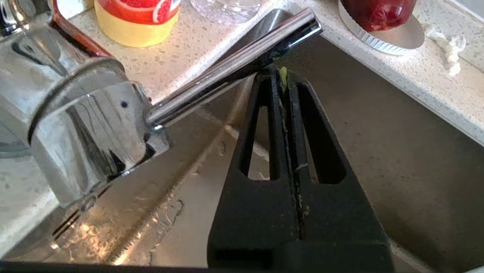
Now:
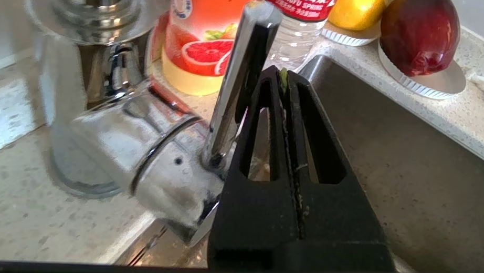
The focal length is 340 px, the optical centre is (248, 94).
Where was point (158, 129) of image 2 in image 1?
[60, 71]
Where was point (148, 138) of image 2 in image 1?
[46, 80]
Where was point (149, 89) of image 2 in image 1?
[51, 24]
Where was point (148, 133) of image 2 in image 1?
[45, 75]
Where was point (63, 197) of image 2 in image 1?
out of view
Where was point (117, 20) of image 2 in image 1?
out of view
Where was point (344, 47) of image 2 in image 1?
[303, 1]
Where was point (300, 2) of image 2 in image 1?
out of view
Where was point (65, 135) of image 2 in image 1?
out of view
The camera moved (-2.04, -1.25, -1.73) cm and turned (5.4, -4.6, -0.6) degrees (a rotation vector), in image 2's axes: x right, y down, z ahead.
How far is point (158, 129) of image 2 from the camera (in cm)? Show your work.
In image 1: (60, 71)
Lens distortion: small
Without the rotation = (60, 71) rotated by (-5.4, 4.6, 0.6) degrees = (95, 102)
Disparity in x = 95 - 158 = -63 px
Pixels from centre = 95 - 248 = -153 px
Depth = (focal length * move right - pixels from centre * move ahead) / disparity = (340 * (-2.04) - (-153) * (-1.73)) / (-63) = (-693.6 - 264.69) / (-63) = -958.29 / (-63) = 15.2 cm
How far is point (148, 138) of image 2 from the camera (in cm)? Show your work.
In image 1: (46, 80)
Lens distortion: small
Without the rotation = (46, 80) rotated by (-5.4, 4.6, 0.6) degrees = (81, 110)
Disparity in x = 81 - 148 = -67 px
Pixels from centre = 81 - 248 = -167 px
Depth = (focal length * move right - pixels from centre * move ahead) / disparity = (340 * (-2.04) - (-167) * (-1.73)) / (-67) = (-693.6 - 288.91) / (-67) = -982.51 / (-67) = 14.7 cm
